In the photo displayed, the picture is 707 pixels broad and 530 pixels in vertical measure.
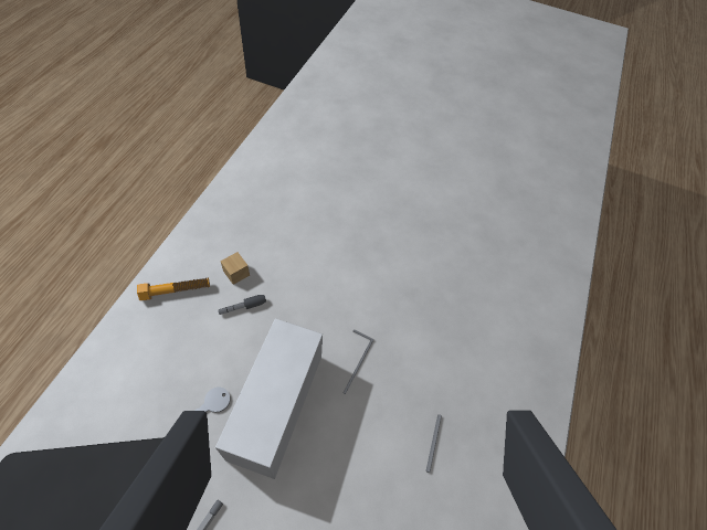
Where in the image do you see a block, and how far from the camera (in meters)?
(272,399), 0.428 meters

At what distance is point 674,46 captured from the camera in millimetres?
2266

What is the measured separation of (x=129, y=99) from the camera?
1775 millimetres

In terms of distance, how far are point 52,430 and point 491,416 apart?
0.44 meters

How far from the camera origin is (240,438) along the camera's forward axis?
0.41 meters

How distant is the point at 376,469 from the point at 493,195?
0.40 metres

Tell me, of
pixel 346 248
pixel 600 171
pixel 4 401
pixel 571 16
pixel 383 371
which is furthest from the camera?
pixel 4 401

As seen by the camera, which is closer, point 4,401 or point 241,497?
point 241,497

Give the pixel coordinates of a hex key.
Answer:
(360, 361)

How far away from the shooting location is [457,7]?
92.8cm

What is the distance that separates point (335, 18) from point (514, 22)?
80.5cm

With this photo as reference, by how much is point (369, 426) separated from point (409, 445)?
0.143 ft

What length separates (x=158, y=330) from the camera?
1.706 ft

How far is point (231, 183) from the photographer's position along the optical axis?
25.23 inches

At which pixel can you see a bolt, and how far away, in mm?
(169, 287), 533 mm

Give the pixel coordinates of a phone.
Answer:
(69, 484)

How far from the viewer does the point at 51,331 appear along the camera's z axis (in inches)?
49.92

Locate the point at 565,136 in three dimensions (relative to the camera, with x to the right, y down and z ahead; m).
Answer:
(0.333, -0.203, 0.746)

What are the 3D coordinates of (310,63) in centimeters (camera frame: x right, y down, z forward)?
(-7.1, -33.9, 79.6)

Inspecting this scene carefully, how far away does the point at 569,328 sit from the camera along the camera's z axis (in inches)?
22.11

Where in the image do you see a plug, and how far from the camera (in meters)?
(246, 304), 0.533 meters

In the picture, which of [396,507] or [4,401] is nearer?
[396,507]
